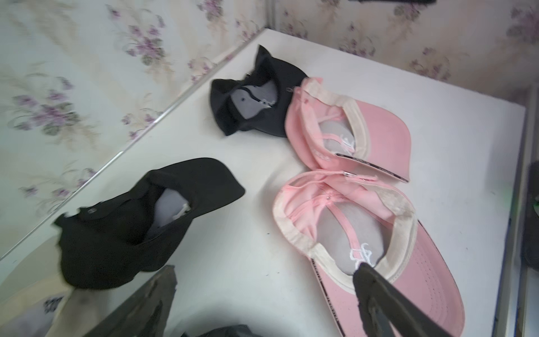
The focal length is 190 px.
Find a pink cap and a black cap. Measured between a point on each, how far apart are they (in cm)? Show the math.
Pink cap: pixel (343, 134), depth ~ 40.7 cm
Black cap: pixel (109, 249), depth ~ 21.2 cm
Offset in the image plane ~ 37.5 cm
Depth offset = 40.7 - 21.2 = 19.5 cm
Straight-line distance = sqrt(offset in the image plane**2 + depth offset**2) = sqrt(37.5**2 + 19.5**2) = 42.3 cm
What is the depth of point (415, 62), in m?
0.545
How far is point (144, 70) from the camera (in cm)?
46.0
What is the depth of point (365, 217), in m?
0.317
